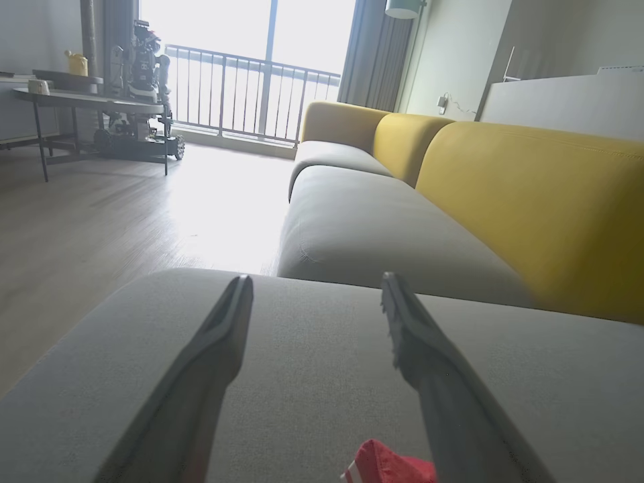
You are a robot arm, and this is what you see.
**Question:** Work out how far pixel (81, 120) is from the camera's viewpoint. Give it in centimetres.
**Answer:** around 247.7cm

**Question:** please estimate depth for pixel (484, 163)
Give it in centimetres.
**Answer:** around 112.0cm

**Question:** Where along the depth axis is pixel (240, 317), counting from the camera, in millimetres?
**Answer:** around 86mm

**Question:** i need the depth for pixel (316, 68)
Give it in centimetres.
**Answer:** around 366.2cm

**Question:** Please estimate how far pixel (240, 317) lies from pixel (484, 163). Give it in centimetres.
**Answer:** around 121.3cm

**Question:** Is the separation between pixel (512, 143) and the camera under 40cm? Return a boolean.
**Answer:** false

